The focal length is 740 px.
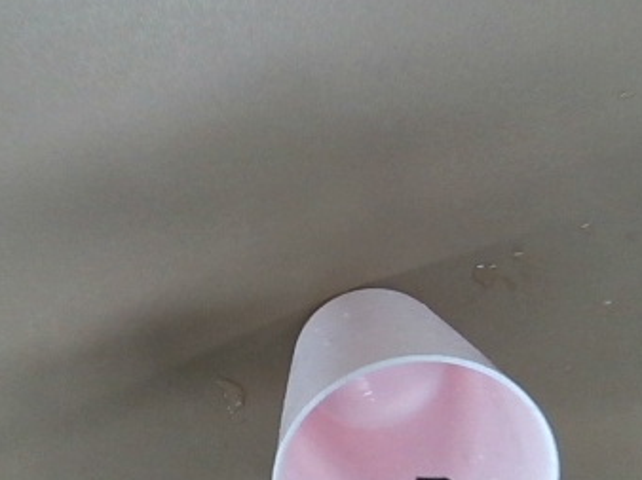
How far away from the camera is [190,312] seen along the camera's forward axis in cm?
26.5

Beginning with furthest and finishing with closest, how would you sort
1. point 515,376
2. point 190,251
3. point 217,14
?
1. point 515,376
2. point 190,251
3. point 217,14

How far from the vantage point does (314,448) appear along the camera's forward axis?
252 millimetres

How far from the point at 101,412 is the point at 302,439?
7.9 cm

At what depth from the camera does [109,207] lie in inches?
9.91

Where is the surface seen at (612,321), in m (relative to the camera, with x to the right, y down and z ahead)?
(0.107, 0.030, 0.283)

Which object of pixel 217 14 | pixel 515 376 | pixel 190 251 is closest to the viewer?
pixel 217 14

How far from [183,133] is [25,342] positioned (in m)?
0.097

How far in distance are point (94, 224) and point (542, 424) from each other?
15.6cm

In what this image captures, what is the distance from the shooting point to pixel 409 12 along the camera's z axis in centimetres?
24.5

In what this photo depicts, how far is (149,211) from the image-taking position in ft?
0.832

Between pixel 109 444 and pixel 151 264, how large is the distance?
74 millimetres

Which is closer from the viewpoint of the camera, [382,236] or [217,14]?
[217,14]

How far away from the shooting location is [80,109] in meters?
0.242

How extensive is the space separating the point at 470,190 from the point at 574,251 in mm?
45

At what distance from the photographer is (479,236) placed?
0.269m

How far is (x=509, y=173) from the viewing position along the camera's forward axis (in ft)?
0.866

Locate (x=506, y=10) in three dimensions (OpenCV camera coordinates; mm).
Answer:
(61, -76, 249)

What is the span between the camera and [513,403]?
0.215m

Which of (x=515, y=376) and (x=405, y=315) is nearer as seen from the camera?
(x=405, y=315)

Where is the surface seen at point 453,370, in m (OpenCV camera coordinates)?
(0.047, 0.047, 0.274)

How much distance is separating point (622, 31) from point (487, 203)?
2.85 inches

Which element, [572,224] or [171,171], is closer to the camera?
[171,171]
